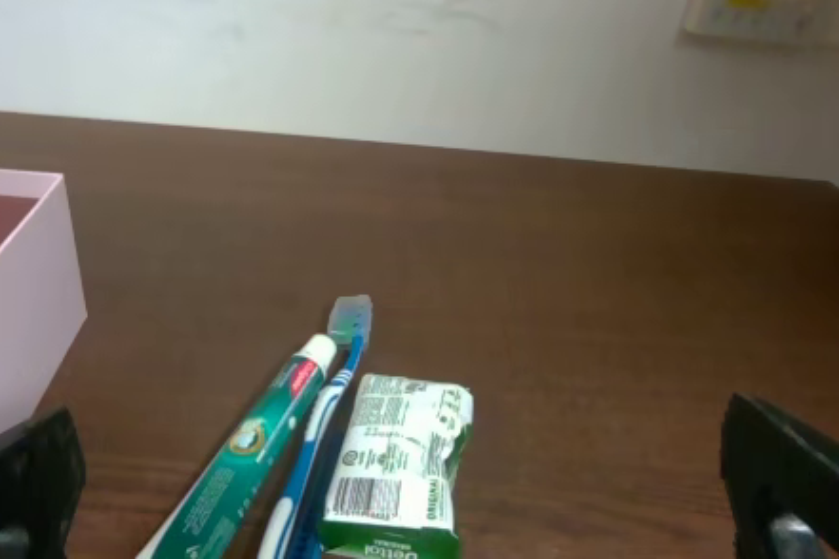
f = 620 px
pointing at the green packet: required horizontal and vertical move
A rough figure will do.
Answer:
0 inches right, then 5 inches down
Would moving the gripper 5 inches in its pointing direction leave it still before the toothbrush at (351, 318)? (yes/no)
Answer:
yes
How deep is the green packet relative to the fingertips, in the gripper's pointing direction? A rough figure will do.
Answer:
4 inches
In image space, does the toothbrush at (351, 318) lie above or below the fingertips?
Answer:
above
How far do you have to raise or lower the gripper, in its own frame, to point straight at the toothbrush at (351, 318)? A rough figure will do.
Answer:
5 inches down
